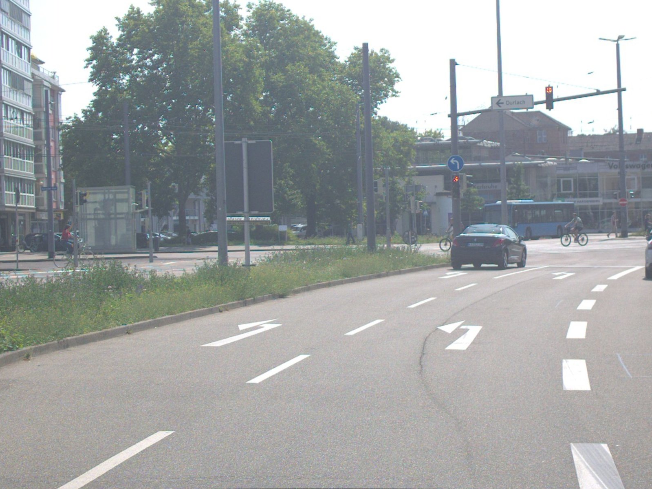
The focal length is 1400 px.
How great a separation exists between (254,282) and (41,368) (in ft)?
36.3

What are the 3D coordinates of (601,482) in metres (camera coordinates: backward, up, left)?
(-8.37, -1.42, -1.65)

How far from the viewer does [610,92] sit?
162ft

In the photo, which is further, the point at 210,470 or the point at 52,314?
the point at 52,314

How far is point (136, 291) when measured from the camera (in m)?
23.1

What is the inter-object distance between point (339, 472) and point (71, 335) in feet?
29.4

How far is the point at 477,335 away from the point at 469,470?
10.1m

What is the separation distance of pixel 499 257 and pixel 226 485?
3493cm

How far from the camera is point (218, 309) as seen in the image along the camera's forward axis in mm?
23004

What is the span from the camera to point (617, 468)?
8.87m

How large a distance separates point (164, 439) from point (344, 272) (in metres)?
24.6

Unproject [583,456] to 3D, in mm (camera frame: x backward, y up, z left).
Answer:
(-9334, -1405, -1718)

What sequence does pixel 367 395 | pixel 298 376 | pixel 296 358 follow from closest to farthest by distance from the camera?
pixel 367 395 → pixel 298 376 → pixel 296 358

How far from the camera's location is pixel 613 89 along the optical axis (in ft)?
161

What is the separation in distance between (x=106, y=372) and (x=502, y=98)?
36.9 m

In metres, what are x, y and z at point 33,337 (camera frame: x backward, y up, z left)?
(-15.79, -1.05, 3.31)

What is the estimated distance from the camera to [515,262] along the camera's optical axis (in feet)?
140

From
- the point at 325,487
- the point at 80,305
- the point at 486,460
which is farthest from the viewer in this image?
the point at 80,305

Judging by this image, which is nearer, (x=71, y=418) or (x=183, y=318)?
(x=71, y=418)

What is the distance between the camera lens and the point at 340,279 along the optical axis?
3218 cm

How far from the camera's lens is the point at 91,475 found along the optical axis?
843 centimetres

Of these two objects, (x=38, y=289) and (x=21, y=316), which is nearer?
(x=21, y=316)

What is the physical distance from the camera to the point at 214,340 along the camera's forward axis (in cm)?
1817
